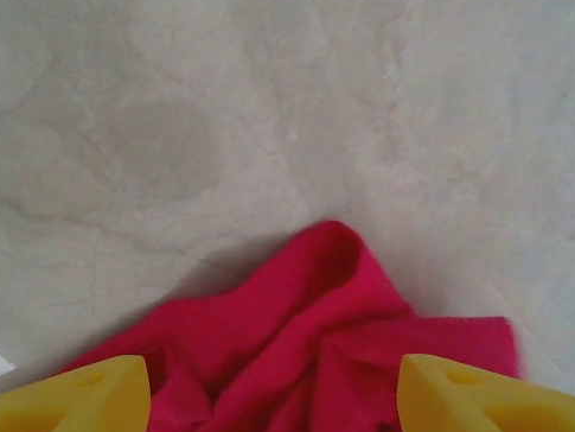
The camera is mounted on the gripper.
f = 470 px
Estimate depth: the shirt @ 312,332. -> Roughly 6.4 in.
What's the depth of the spot at pixel 71,77 in this frame? -> Roughly 4.7 in.
How far does the camera sit from the spot at pixel 17,6? -> Roughly 4.3 in.
Next, the distance between the shirt @ 312,332 and the spot at pixel 141,393. -> Roughly 3.3 in.
What depth would a depth sensor at the camera report for the spot at pixel 263,379? -> Roughly 6.4 in.
Given the spot at pixel 366,245 and the spot at pixel 56,125, return the one farther from the camera. -> The spot at pixel 366,245.
Let me know the depth of the spot at pixel 172,278. -> Roughly 5.9 in.
